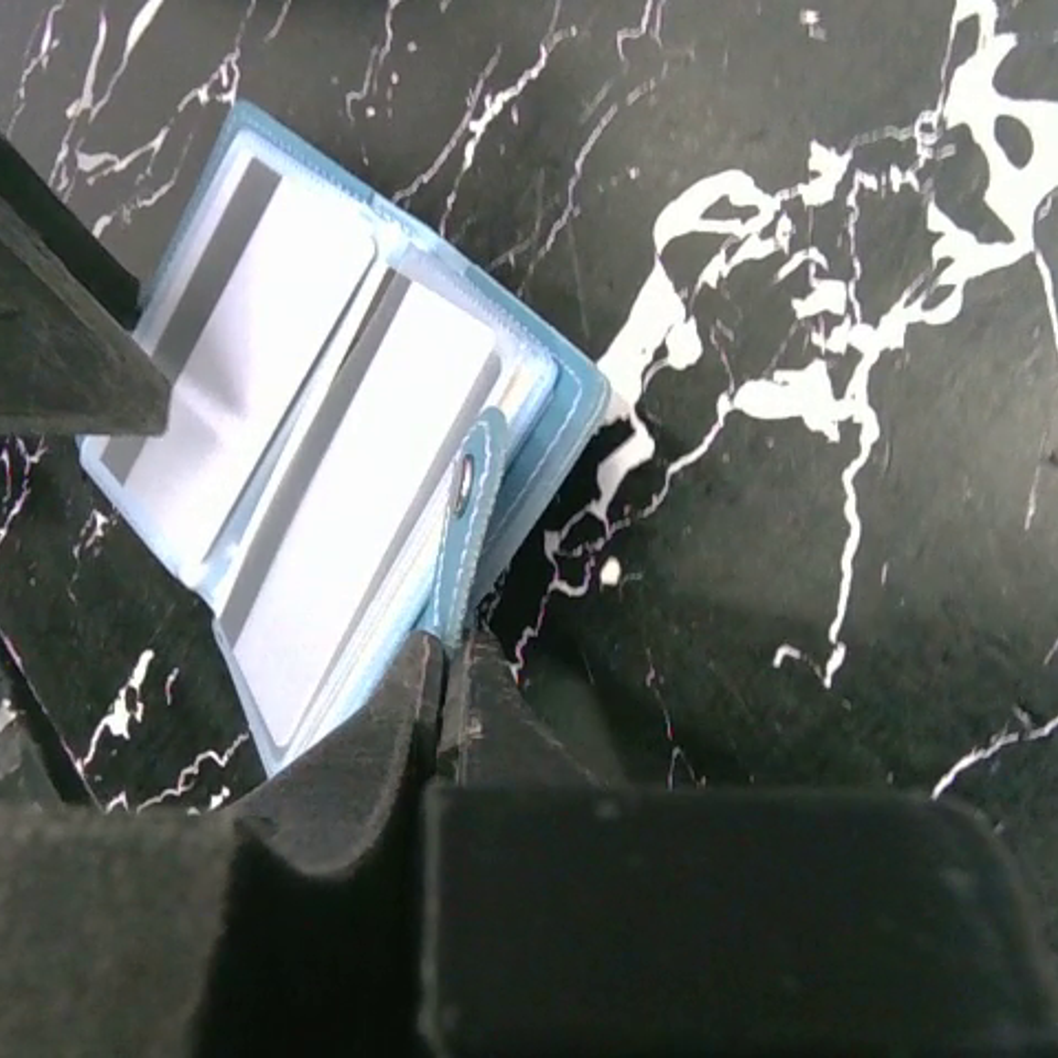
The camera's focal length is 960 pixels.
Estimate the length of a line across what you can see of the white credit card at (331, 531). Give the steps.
True size ≈ 9.0 cm
Endpoints: (247, 689), (453, 306)
Apparent size = √((453 − 247)² + (689 − 306)²) = 435 px
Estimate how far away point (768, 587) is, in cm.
16.1
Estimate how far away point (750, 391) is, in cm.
16.5
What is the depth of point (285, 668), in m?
0.193
